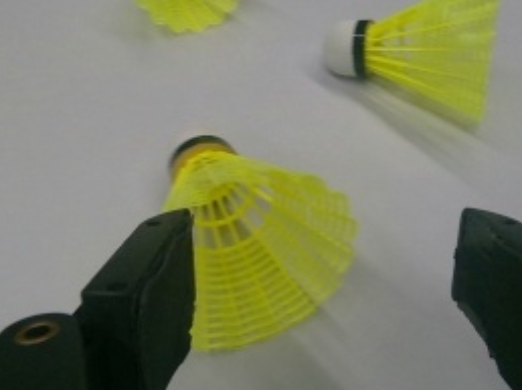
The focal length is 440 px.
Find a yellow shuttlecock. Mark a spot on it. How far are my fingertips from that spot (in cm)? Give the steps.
Where the fingertips would meet: pixel (321, 235), depth ≈ 11.2 cm
Yellow shuttlecock: pixel (276, 225), depth ≈ 16.3 cm
Ahead = object depth − fingertip depth = 16.3 − 11.2 = 5.1 cm
Right of the fingertips ≈ -1.3 cm
Down from the fingertips ≈ -0.1 cm
Straight-line distance = √(ahead² + right² + down²) = √(5.1² + (-1.3)² + (-0.1)²) = 5.3 cm
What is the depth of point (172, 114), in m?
0.208
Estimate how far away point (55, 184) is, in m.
0.182
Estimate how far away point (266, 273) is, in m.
0.159
